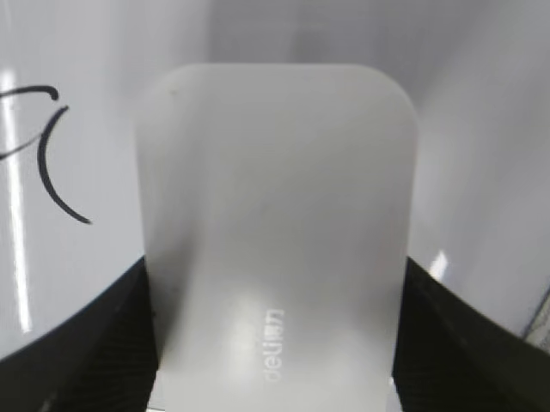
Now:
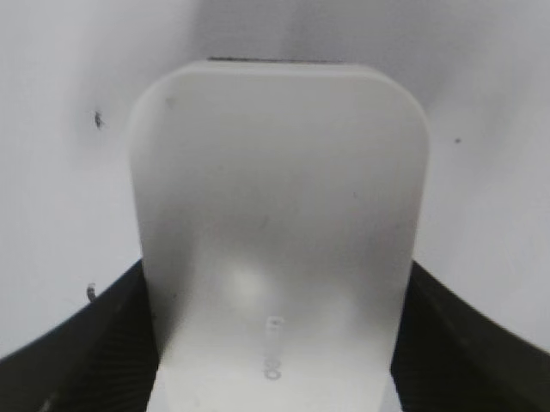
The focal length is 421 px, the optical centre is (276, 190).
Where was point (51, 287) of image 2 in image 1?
out of view
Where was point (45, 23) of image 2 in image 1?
out of view
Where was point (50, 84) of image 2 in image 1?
out of view
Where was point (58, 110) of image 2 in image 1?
out of view
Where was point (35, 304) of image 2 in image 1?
out of view
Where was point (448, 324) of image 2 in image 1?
on the gripper
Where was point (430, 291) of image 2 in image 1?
on the gripper
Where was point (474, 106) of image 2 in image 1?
out of view
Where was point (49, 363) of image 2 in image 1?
on the gripper
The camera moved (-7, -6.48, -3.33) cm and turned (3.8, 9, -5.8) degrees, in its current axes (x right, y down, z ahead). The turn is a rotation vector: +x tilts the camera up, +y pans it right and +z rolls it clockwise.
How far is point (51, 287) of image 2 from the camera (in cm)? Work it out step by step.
Match in image 1: out of view, so can't triangulate
Depth by eye ≈ 19.2 cm
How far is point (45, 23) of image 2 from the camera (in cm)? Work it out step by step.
Match in image 1: out of view, so can't triangulate
Depth by eye ≈ 15.7 cm
